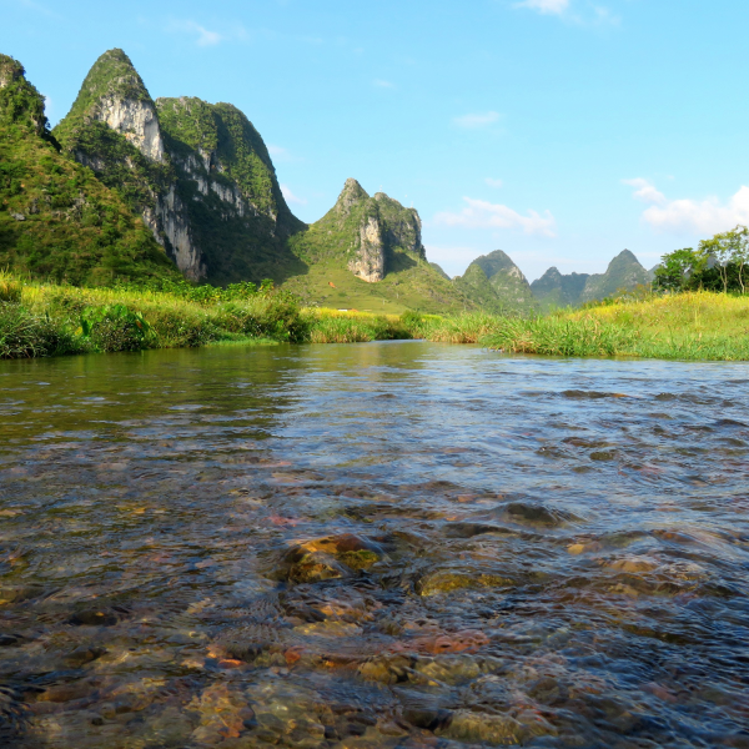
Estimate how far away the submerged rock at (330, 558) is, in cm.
195.2
